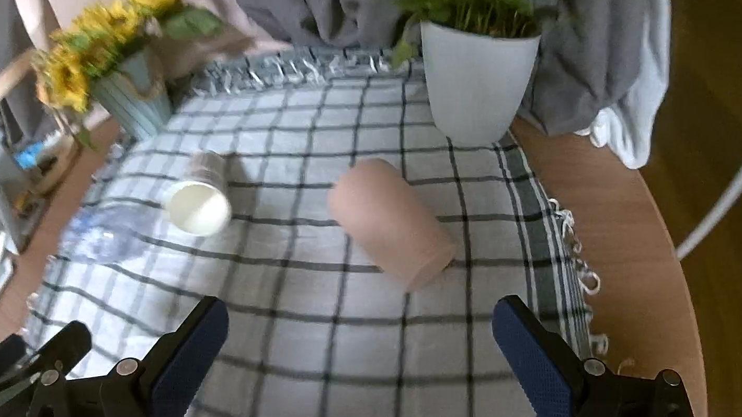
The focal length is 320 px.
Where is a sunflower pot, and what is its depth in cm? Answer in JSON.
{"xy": [133, 93], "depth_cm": 40.9}
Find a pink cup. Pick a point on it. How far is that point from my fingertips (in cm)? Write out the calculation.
Where the fingertips would meet: at (361, 294), depth ~ 12.9 cm
Pink cup: at (374, 204), depth ~ 26.3 cm
Forward = object depth - fingertip depth = 26.3 - 12.9 = 13.4 cm
Right of the fingertips ~ 1.1 cm
Down from the fingertips ~ -3.8 cm
Distance = sqrt(forward**2 + right**2 + down**2) = sqrt(13.4**2 + 1.1**2 + (-3.8)**2) = 14.0 cm
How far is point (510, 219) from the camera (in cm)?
30.9
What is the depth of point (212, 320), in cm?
9.6
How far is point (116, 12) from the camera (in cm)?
31.8
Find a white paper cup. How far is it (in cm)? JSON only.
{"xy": [196, 204], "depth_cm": 31.8}
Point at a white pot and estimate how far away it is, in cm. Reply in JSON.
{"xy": [478, 77], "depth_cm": 30.1}
